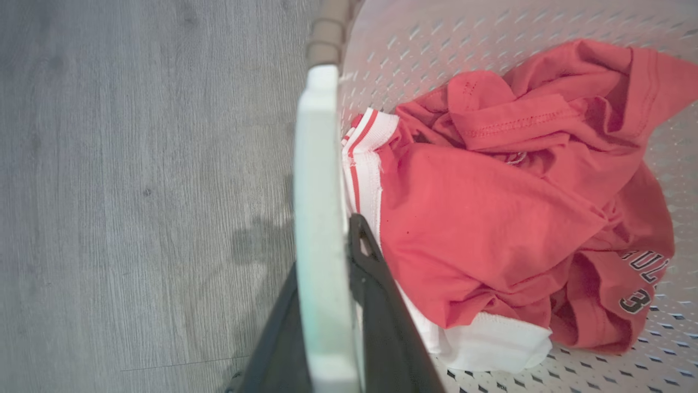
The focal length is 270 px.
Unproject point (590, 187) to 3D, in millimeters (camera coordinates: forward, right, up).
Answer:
(174, 163, 1)

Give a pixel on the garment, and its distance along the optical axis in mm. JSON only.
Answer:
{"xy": [491, 207], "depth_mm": 165}

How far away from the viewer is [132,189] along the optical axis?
13.80 inches

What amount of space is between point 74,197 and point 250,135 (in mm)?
249

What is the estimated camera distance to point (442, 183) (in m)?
0.17

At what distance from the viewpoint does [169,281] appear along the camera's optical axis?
0.35 metres

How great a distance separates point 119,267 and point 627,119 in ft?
1.74

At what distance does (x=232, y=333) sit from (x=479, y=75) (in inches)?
15.72

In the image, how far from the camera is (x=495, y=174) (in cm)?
16.5

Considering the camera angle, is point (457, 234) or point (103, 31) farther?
point (103, 31)

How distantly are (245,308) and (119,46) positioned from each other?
0.41 meters

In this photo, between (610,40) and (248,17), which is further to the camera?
(248,17)

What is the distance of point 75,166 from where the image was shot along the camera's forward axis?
1.136 feet

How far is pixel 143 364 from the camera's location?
33.9cm

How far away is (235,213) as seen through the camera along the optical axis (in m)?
0.36

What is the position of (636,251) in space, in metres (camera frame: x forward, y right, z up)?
(0.193, 0.220, -0.048)

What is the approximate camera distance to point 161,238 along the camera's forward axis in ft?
1.15
